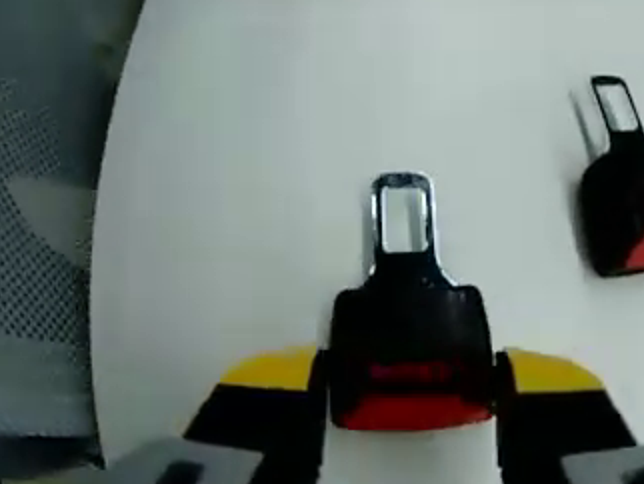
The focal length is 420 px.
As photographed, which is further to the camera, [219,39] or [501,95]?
[219,39]

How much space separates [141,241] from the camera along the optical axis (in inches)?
6.67

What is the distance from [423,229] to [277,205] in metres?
0.06

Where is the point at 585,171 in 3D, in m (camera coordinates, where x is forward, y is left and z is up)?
(0.140, -0.101, 0.025)

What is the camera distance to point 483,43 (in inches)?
6.71

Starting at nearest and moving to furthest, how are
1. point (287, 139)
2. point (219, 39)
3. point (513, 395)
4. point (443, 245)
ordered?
point (513, 395) → point (443, 245) → point (287, 139) → point (219, 39)

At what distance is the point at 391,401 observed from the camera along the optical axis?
0.385 feet

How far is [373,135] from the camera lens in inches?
6.53

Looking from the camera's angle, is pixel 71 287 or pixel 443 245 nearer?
pixel 443 245

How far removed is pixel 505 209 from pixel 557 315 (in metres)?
0.04

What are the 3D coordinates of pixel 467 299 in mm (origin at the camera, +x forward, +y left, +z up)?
(127, -45, -19)

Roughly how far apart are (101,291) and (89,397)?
50 mm

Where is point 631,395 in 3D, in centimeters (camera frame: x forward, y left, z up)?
(12.2, -11.1, -6.4)

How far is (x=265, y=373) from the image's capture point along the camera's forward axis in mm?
99

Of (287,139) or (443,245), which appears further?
(287,139)

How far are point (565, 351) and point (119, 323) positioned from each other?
17.3cm

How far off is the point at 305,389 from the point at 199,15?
198mm

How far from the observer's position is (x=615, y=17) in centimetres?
16.5

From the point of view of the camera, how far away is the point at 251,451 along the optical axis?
7.1 centimetres

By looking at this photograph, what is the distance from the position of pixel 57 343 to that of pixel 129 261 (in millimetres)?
55

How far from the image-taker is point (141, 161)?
0.592 ft

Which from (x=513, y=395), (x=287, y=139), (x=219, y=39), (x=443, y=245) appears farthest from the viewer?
(x=219, y=39)

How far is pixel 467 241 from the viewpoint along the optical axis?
149mm
